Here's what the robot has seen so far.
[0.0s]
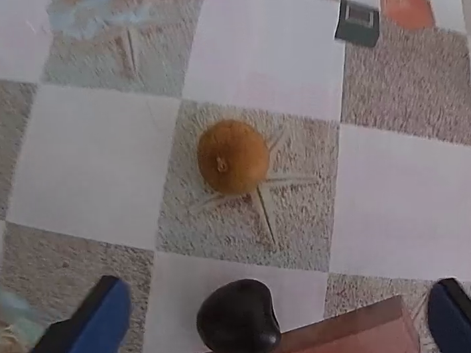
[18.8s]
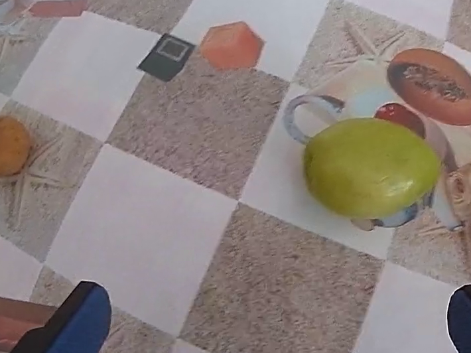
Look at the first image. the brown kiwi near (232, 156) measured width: 2.5 centimetres
